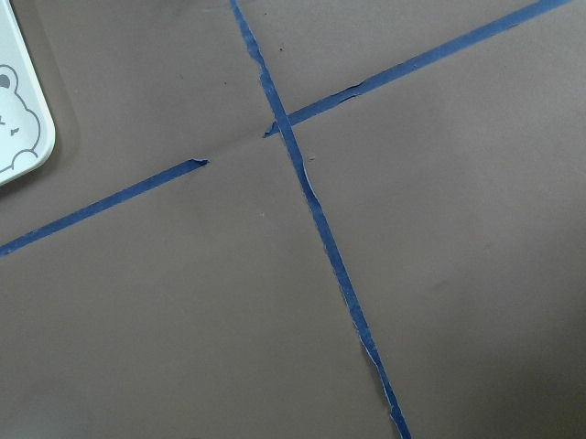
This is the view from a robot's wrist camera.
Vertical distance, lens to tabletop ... 13.8 in.
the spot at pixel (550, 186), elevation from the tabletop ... 0.0 in.
